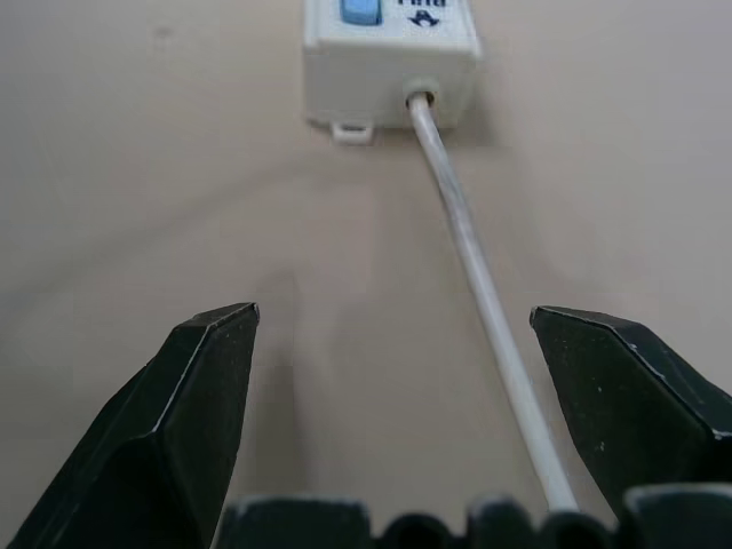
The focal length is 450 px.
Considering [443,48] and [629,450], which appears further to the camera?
[443,48]

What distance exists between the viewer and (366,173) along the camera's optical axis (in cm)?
15.6

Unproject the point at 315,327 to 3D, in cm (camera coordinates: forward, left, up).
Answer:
(12.8, 1.3, -1.5)

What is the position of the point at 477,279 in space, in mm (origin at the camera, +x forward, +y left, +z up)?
(120, -31, -1)

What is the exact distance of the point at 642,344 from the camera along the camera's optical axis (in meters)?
0.07

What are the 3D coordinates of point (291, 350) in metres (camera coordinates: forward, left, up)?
(0.123, 0.019, -0.021)

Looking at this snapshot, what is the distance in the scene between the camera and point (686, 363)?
0.07 meters

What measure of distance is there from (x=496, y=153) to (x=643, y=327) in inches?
4.02

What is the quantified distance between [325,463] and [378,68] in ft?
0.38

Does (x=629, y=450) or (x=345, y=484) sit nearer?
(x=629, y=450)

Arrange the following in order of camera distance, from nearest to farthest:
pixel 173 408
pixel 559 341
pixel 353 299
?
pixel 173 408
pixel 559 341
pixel 353 299

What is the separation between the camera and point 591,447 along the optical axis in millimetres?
78

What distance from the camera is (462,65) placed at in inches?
5.53

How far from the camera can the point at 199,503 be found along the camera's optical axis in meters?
0.07

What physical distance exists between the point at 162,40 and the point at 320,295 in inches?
5.24

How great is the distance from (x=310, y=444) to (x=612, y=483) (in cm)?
6.6

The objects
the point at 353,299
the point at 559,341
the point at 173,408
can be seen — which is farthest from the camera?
the point at 353,299

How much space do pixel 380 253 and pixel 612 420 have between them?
8.3cm

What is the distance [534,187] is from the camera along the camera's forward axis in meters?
0.16

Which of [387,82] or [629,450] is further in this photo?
[387,82]

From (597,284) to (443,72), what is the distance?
8.2 centimetres

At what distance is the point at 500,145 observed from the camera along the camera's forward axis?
0.16 m

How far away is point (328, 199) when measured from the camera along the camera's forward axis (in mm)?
150
